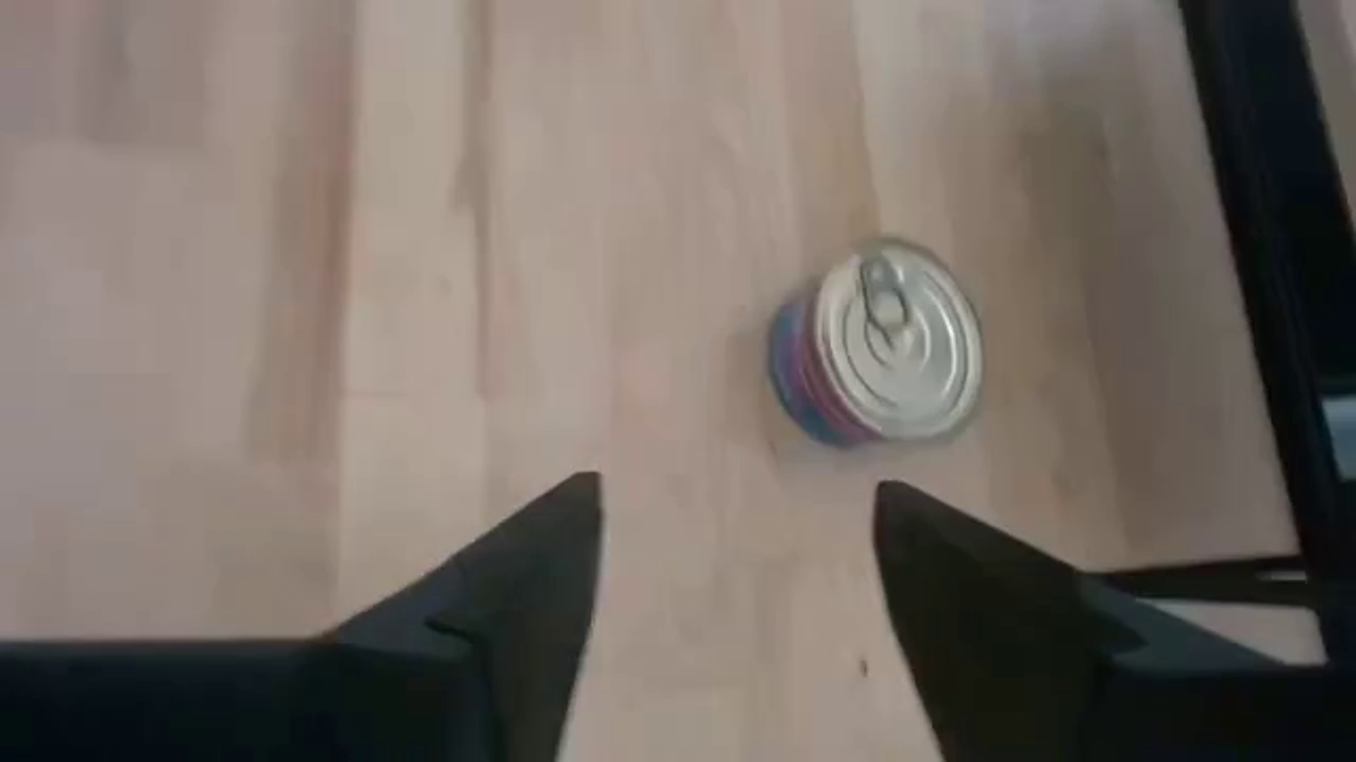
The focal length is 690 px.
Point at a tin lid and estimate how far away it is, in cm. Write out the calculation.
Position in the image: (897, 318)
Edge pixels: (854, 259), (950, 428)
Span in pixels = √((950 − 854)² + (428 − 259)²) = 194 px
True span ≈ 7.8 cm
Depth = focal length × true span / span in pixels = 690 × 7.8 / 194 = 27.7 cm
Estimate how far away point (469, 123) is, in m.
0.266
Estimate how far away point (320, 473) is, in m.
0.220
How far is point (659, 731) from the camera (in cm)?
24.5
